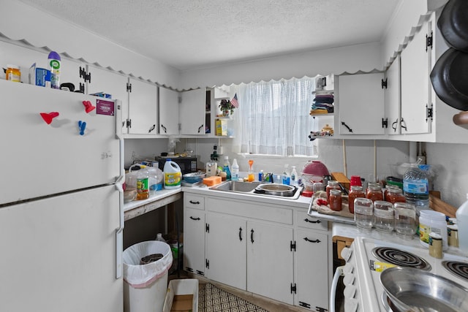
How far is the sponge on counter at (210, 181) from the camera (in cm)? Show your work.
Opposite edges: (202, 182), (221, 180)
Actual size ~ 20.6 cm
Size in the image = sqrt((221 - 202)**2 + (182 - 180)**2) = 19 px
Focal length ~ 210 px
Distance from the camera = focal length * actual size / size in the image = 210 * 20.6 / 19 = 227.7 cm
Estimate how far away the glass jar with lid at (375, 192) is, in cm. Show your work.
Opposite edges: (373, 182), (373, 202)
Actual size ~ 12.5 cm
Size in the image = 202 - 182 = 20 px
Distance from the camera = focal length * actual size / size in the image = 210 * 12.5 / 20 = 131.2 cm
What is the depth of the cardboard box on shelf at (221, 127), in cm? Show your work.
Opposite edges: (220, 118), (220, 135)
Actual size ~ 21.2 cm
Size in the image = 135 - 118 = 17 px
Distance from the camera = focal length * actual size / size in the image = 210 * 21.2 / 17 = 261.9 cm
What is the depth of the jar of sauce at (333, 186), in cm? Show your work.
Opposite edges: (336, 181), (328, 202)
Actual size ~ 17.4 cm
Size in the image = sqrt((336 - 328)**2 + (202 - 181)**2) = 22 px
Distance from the camera = focal length * actual size / size in the image = 210 * 17.4 / 22 = 166.1 cm
